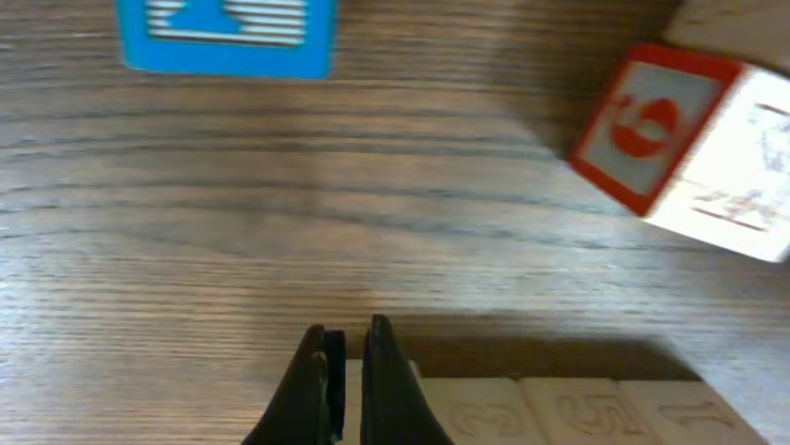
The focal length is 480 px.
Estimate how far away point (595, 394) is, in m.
0.133
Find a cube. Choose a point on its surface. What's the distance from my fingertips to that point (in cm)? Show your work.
Where the fingertips would meet: at (331, 350), depth ≈ 9.5 cm
Cube: at (690, 148), depth ≈ 8.0 cm
Ahead = object depth - fingertip depth = 8.0 - 9.5 = -1.5 cm
Right of the fingertips ≈ 6.2 cm
Down from the fingertips ≈ -4.0 cm
Straight-line distance = √(ahead² + right² + down²) = √((-1.5)² + 6.2² + (-4.0)²) = 7.5 cm
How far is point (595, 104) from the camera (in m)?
0.107
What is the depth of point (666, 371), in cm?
14.1
